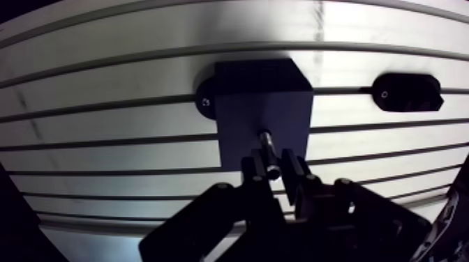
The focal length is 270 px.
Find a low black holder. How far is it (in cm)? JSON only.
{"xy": [255, 97], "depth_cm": 19.1}
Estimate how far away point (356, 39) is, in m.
0.230
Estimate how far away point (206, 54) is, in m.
0.244
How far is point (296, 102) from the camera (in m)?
0.193
